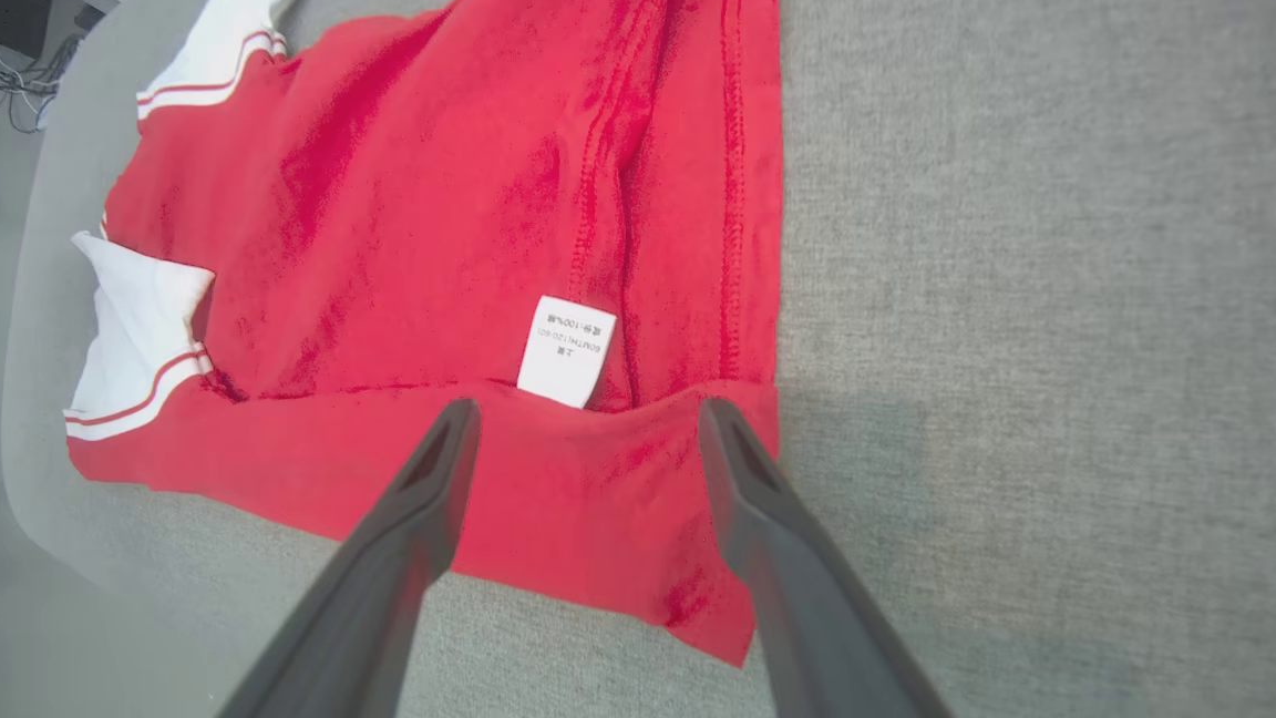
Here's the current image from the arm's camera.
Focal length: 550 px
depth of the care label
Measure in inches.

6.7 inches

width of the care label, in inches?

1.0 inches

